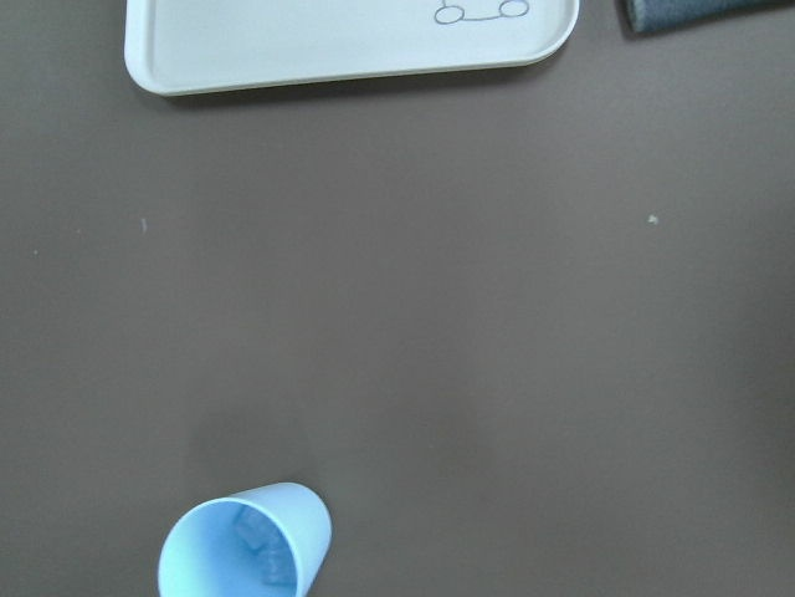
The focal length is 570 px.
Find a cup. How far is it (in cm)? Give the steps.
Pixel: (244, 547)
Endpoints: (165, 539), (331, 539)
Size in the image = 331 - 165 = 166 px
Physical size ~ 9.4 cm
Distance from the camera = focal length * physical size / size in the image = 570 * 9.4 / 166 = 32.3 cm
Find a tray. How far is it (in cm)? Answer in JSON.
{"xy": [348, 57], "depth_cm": 38.2}
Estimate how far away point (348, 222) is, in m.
0.374
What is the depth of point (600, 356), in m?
0.338
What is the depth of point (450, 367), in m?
0.354
